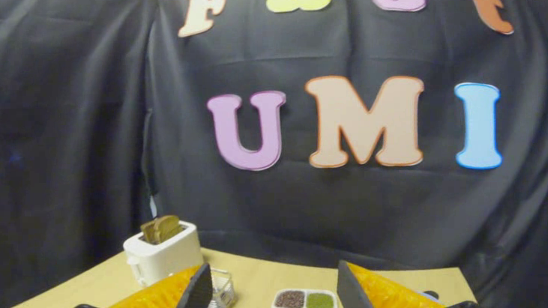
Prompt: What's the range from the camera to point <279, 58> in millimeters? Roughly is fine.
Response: 774

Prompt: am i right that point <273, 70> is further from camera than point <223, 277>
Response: Yes.

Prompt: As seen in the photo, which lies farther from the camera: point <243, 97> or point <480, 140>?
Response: point <243, 97>

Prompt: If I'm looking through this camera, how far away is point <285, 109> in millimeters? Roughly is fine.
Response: 790

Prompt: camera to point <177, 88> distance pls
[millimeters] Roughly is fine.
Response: 969

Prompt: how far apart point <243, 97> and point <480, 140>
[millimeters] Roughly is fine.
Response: 804

